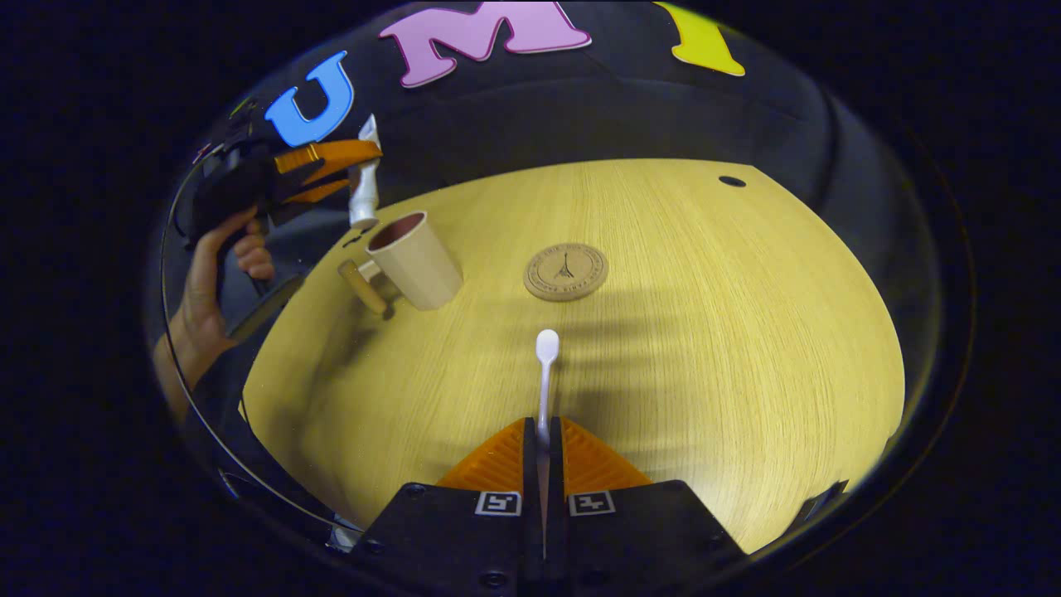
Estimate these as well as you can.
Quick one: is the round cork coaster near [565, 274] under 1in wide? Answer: No.
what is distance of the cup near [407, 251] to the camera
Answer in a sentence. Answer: The distance between the lens and the cup near [407, 251] is 9.0in.
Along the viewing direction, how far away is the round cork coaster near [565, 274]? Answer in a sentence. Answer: The range from the camera to the round cork coaster near [565, 274] is 10.2in.
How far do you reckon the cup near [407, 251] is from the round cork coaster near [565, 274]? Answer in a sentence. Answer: The cup near [407, 251] and the round cork coaster near [565, 274] are 6.2in apart.
